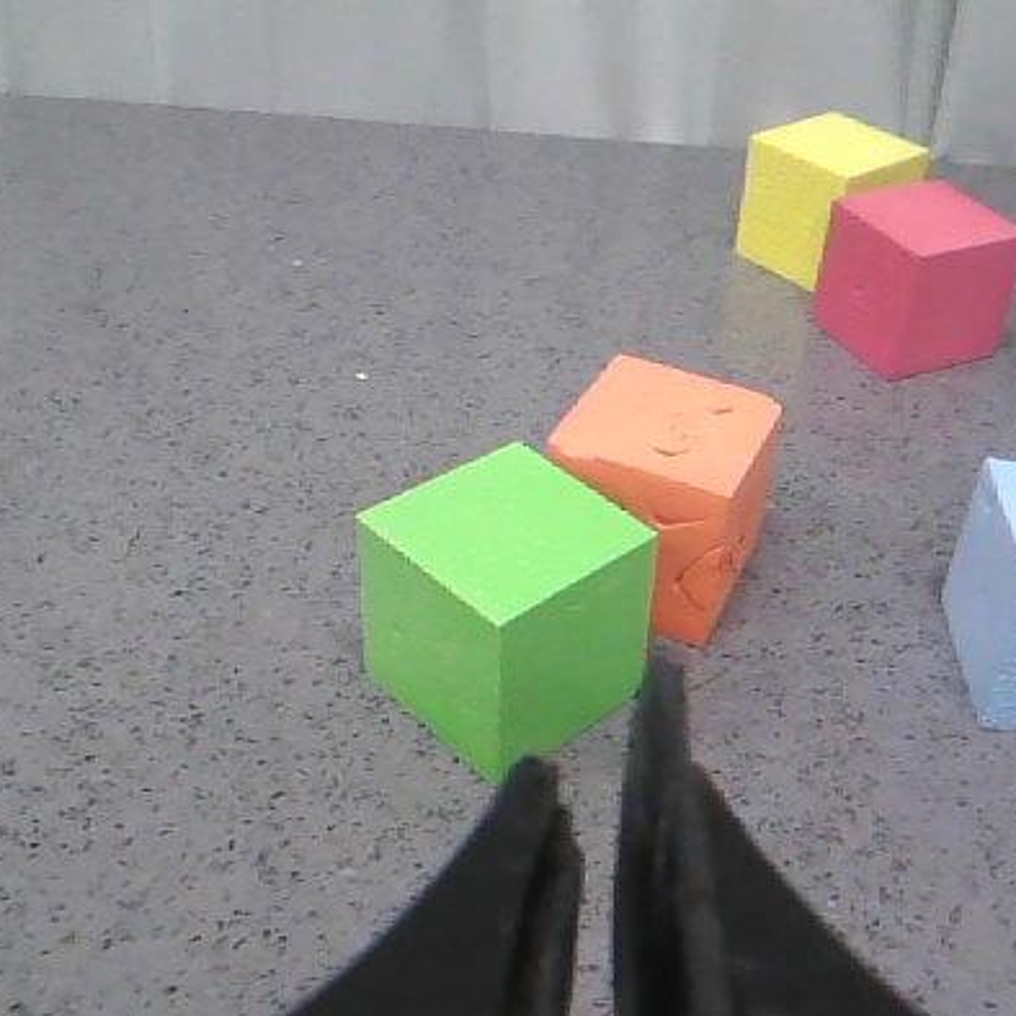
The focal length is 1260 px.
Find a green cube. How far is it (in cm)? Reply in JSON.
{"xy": [509, 581], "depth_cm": 33.0}
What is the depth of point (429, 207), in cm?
64.6
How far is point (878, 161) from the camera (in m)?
0.583
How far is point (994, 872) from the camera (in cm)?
34.7
